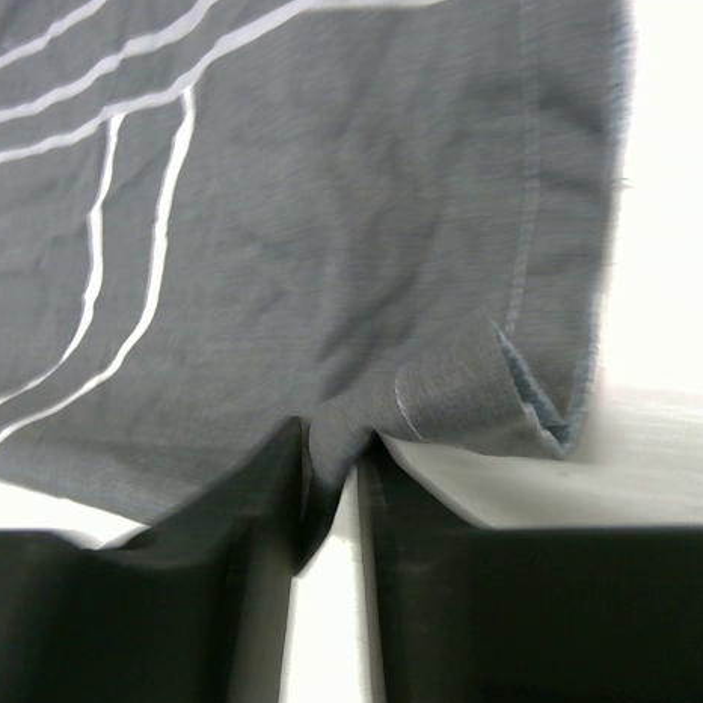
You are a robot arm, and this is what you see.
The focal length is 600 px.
Question: how far the grey striped cloth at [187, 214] from gripper fingers
Answer: 115 millimetres.

